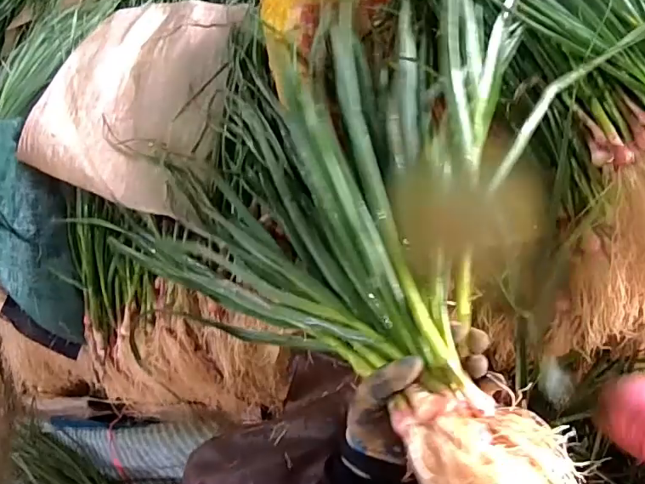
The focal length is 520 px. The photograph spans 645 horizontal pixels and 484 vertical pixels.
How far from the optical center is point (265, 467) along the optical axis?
0.424 metres

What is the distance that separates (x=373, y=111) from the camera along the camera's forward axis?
0.499 m

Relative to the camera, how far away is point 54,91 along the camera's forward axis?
734mm

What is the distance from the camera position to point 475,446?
302 mm

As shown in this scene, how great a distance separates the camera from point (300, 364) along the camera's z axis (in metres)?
0.538

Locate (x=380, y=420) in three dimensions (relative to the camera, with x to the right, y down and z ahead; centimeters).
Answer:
(3.9, 13.1, 36.9)

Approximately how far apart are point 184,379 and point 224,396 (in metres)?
0.120

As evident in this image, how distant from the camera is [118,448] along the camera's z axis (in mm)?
804

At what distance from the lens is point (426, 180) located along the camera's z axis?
0.425 m

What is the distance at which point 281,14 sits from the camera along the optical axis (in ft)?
2.084

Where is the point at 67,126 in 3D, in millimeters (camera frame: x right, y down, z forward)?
(-389, -169, 702)

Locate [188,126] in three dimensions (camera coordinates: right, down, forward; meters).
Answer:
(-0.185, -0.153, 0.678)

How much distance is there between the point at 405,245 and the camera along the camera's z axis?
398mm

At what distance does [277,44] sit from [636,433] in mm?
561
